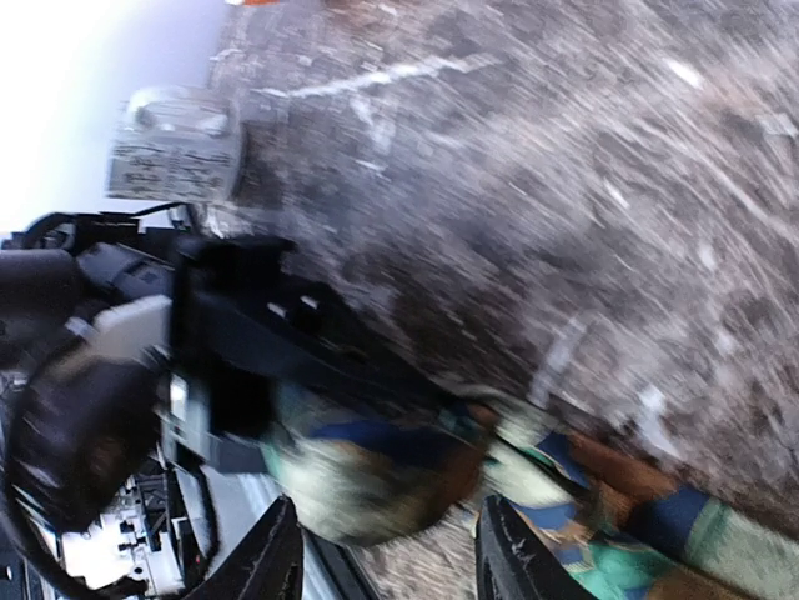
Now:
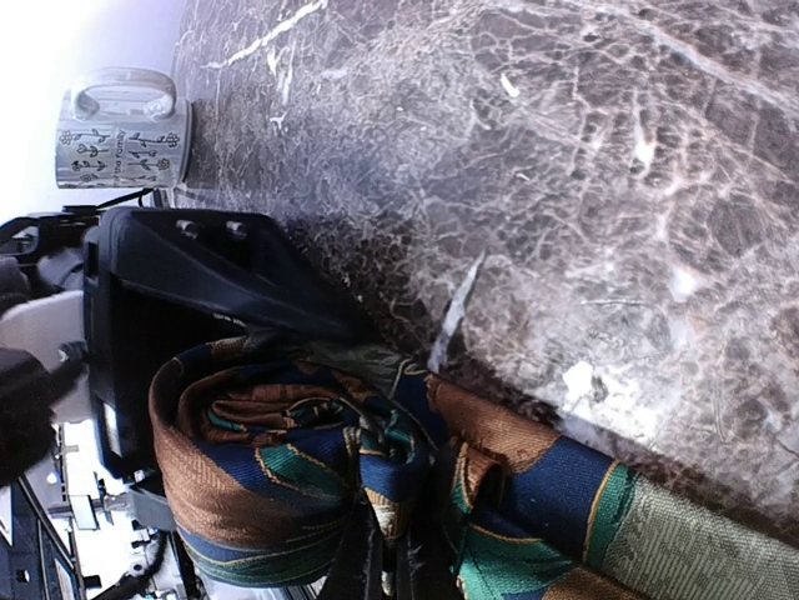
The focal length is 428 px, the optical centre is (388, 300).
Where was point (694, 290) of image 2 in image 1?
[733, 351]
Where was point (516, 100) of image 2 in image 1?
[627, 211]
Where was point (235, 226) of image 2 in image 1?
moved
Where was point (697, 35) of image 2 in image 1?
[754, 191]
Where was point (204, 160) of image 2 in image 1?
[261, 183]
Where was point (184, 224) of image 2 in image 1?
moved
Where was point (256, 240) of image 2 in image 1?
moved
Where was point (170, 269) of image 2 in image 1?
moved
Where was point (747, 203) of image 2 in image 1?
[769, 302]
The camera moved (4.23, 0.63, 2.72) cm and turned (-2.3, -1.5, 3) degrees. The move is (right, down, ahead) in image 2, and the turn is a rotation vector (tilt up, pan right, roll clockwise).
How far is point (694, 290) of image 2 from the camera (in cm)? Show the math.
Same point in image 1: (733, 351)
Lens distortion: too large to triangulate
Depth ≈ 5.1 cm
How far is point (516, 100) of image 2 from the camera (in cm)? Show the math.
Same point in image 1: (627, 211)
Lens distortion: too large to triangulate
Depth ≈ 7.4 cm
